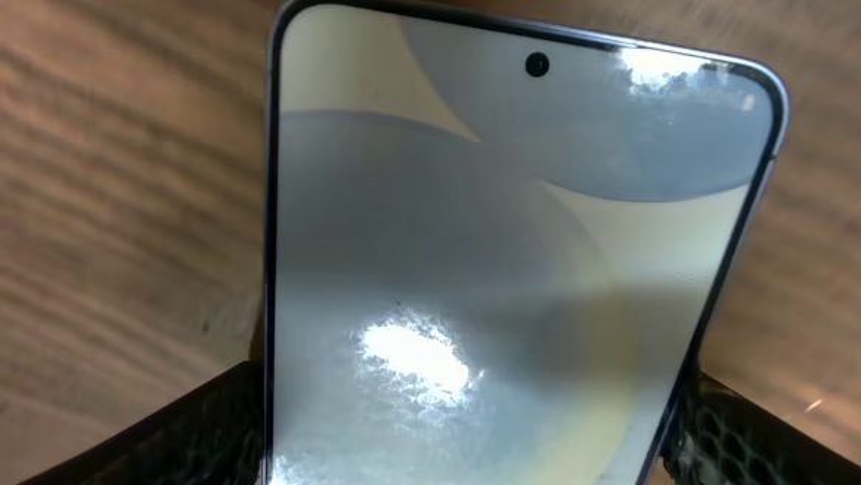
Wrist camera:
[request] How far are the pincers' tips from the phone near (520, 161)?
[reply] About 4.8 cm from the phone near (520, 161).
